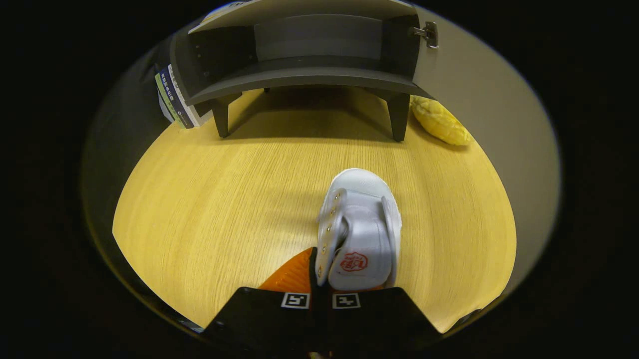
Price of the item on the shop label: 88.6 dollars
Q: Tell me how far into the scene the spot at pixel (212,211) sits, measured from the camera. Use mm. Answer in JSON.
A: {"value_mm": 193}
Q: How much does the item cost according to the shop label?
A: The item costs 88.6 dollars.
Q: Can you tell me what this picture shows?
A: A wide-angle view from a gripper shows a white shoe with a red logo at its jaws on a wood-grain surface, with a dark rack on short legs and a yellow object behind it.
Q: How far from the camera would you say the spot at pixel (326,73) is? Use mm. Answer in JSON.
A: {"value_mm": 150}
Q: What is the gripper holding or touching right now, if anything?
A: A white shoe
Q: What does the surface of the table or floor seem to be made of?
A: It looks like light-coloured wood or a wood-grain laminate.
Q: How far back from the lens is the spot at (442,121)? Use mm. Answer in JSON.
A: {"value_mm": 220}
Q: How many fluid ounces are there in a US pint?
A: There are 16 US fluid ounces in a US pint.
